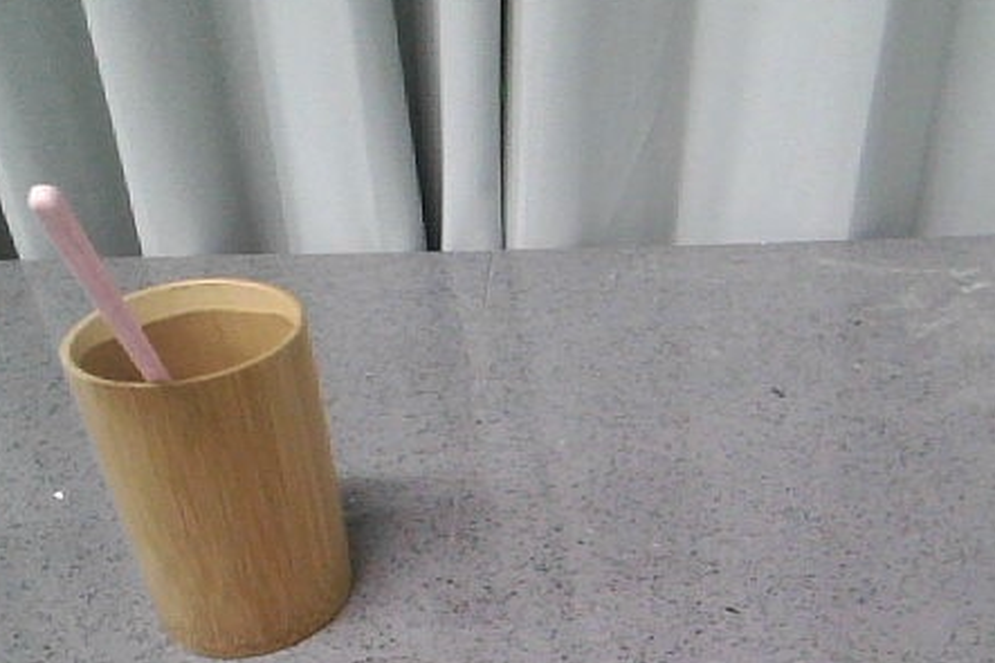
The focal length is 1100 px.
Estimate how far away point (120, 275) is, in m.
0.721
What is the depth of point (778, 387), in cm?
60.3
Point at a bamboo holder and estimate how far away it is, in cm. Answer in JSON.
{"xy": [216, 459], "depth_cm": 38.6}
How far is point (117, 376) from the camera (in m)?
0.417
